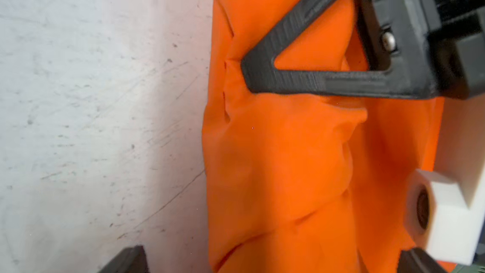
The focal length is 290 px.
Along the gripper's pointing direction, the half-rolled bright orange fabric shorts at (282, 184) lies ahead of the fingertips by 3 cm.
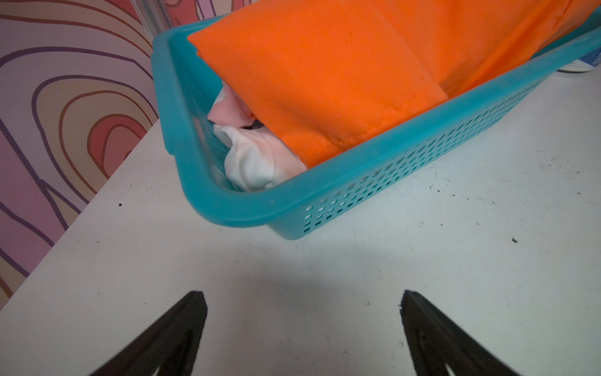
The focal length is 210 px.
Along the gripper's pointing direction, the white cloth at (257, 163) lies ahead of the fingertips by 7 cm.
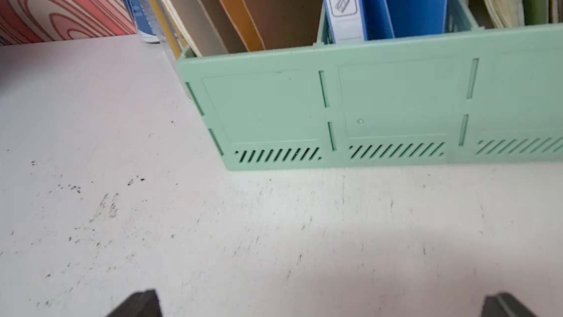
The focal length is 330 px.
Along the gripper's pointing direction, the green file rack at (537, 94) lies ahead of the fingertips by 12 cm.
